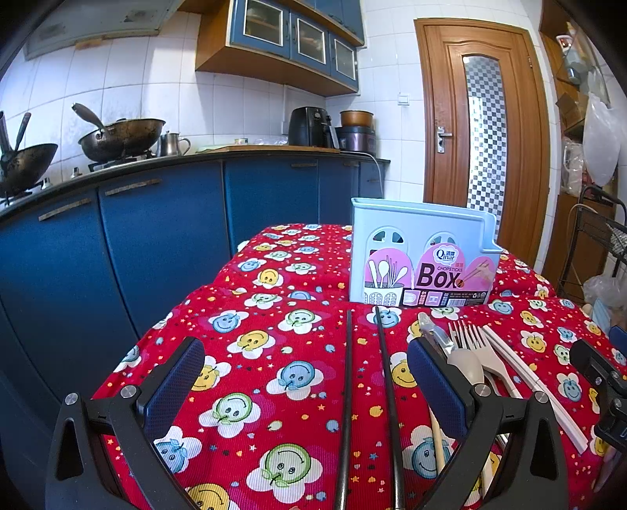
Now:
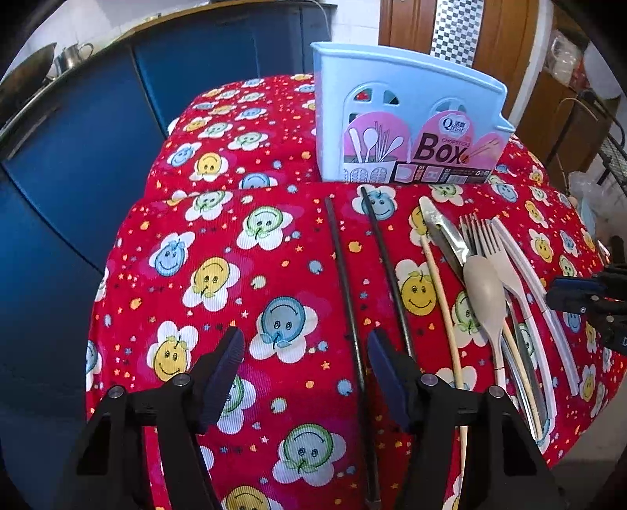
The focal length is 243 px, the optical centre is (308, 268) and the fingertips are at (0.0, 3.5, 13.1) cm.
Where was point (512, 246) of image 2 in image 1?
[499, 343]
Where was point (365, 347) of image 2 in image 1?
[355, 401]
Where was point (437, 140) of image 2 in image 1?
[434, 268]
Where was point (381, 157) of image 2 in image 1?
[391, 283]
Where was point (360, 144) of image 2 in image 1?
[376, 273]
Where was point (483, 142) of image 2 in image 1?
[474, 266]
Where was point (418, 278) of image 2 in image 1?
[407, 364]
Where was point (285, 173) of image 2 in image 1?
[323, 295]
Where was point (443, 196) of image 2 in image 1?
[441, 314]
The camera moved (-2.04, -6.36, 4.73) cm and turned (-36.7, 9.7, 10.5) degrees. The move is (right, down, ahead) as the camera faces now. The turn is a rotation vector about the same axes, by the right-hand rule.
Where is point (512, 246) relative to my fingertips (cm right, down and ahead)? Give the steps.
In image 1: (499, 343)
Lens distortion: too large to triangulate
Depth by eye: about 14.7 cm
Right of the camera: about 17.0 cm
Down from the camera: about -1.8 cm
Offset = (right, down, depth) - fingertips = (17.0, -1.8, 14.7) - (0.0, 3.5, 13.1) = (17.0, -5.3, 1.6) cm
Between the fingers? no
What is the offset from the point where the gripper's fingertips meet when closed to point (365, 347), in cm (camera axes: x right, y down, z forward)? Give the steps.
In image 1: (355, 401)
Lens distortion: too large to triangulate
Depth by eye: about 12.7 cm
Right of the camera: about 3.2 cm
Down from the camera: about 4.3 cm
Offset = (right, down, depth) - fingertips = (3.2, 4.3, 12.7) - (0.0, 3.5, 13.1) = (3.2, 0.8, -0.4) cm
Between the fingers? maybe
